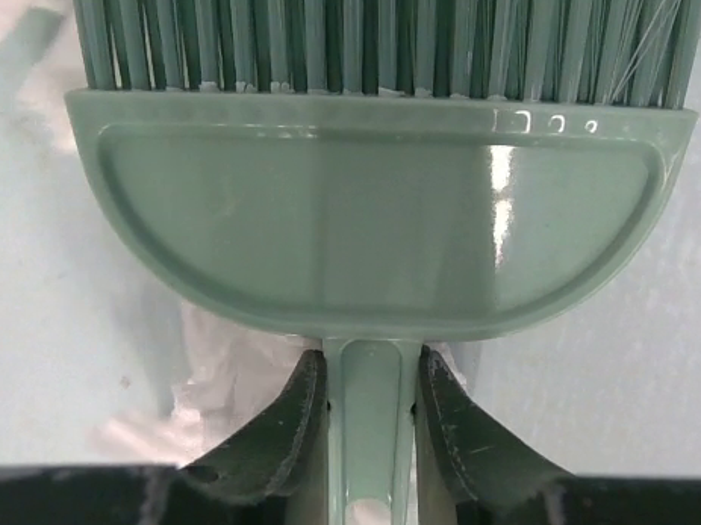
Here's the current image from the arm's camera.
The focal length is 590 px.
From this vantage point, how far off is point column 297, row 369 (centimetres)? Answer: 13
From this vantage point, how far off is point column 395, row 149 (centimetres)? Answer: 11
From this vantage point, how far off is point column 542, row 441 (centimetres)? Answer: 17
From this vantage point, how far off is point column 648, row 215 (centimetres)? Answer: 11
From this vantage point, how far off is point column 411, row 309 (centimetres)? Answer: 13
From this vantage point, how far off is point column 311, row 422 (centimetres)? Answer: 10
